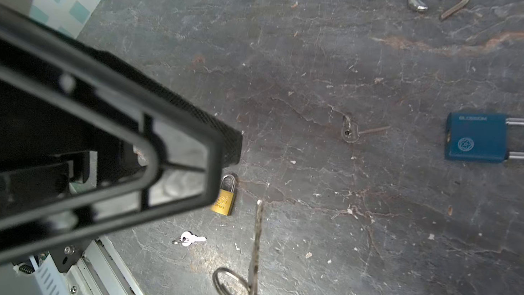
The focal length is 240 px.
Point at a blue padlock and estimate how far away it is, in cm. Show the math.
Position in the image: (475, 133)
Endpoints: (497, 162), (498, 113)
Size in the image = √((498 − 497)² + (162 − 113)²) = 49 px
Real size ≈ 3.7 cm
Depth = focal length × real size ÷ size in the image = 240 × 3.7 ÷ 49 = 18.1 cm
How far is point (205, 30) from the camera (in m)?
0.34
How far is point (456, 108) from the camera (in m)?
0.21
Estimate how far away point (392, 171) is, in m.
0.22
